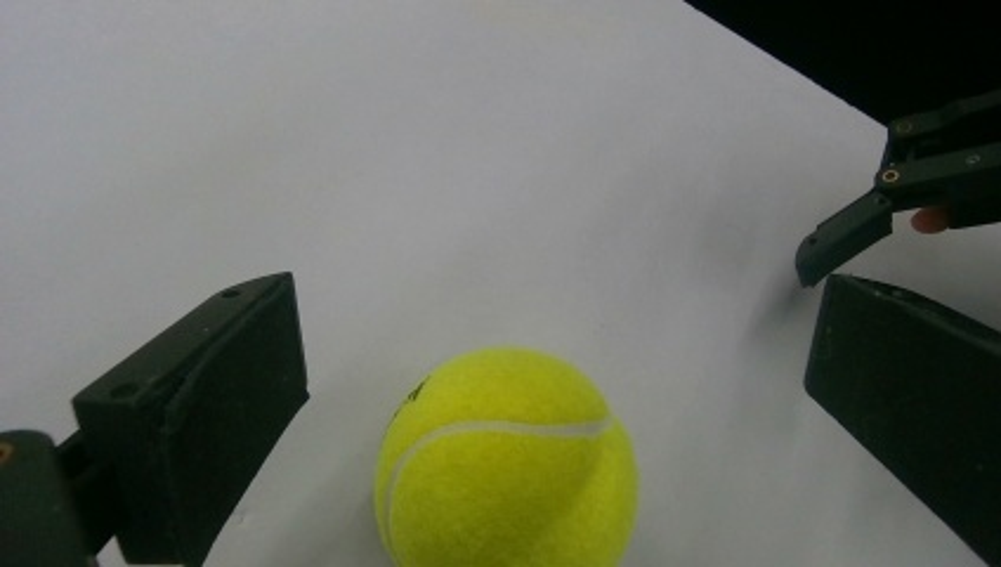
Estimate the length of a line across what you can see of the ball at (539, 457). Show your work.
Physical size ≈ 6.1 cm
Endpoints: (378, 457), (633, 457)
Size in pixels = 633 − 378 = 255 px
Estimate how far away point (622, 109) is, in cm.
27.9
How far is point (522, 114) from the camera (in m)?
0.256
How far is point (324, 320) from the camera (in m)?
0.178
